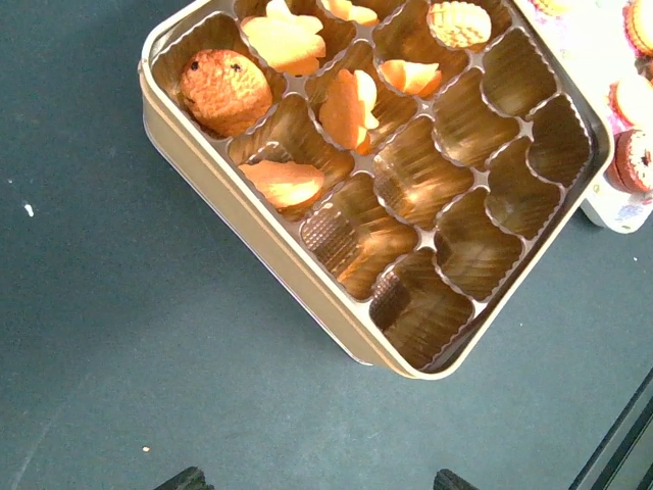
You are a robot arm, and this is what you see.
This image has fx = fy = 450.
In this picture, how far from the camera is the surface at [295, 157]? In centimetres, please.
21.0 centimetres
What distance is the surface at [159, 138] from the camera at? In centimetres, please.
19.5 centimetres
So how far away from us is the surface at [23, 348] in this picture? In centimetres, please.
18.1 centimetres
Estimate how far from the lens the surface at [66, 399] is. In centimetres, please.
18.5 centimetres
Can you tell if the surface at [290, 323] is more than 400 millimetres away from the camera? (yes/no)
no
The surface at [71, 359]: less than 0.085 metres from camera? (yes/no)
no
